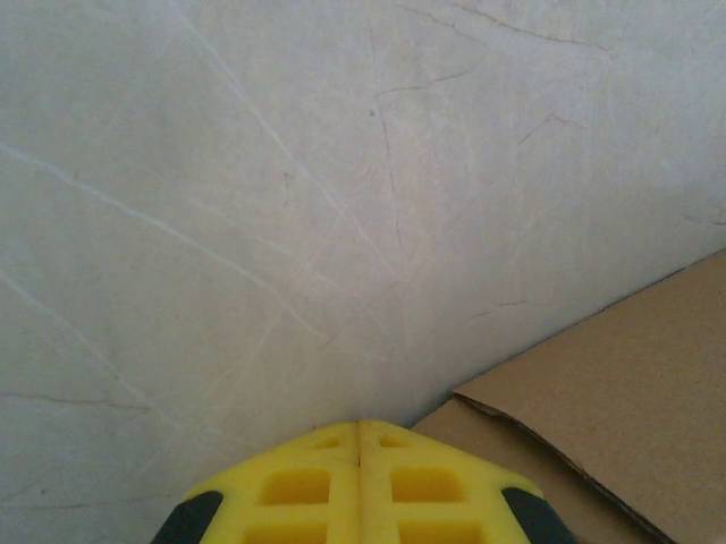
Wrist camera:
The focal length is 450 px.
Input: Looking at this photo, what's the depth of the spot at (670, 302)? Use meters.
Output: 0.119m
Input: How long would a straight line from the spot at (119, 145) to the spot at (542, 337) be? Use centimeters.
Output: 10.1cm
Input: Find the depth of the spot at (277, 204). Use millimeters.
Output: 68mm
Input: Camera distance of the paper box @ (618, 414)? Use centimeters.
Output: 8.3cm
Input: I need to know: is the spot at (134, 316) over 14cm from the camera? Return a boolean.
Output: False
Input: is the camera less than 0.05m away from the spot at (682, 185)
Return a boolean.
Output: False
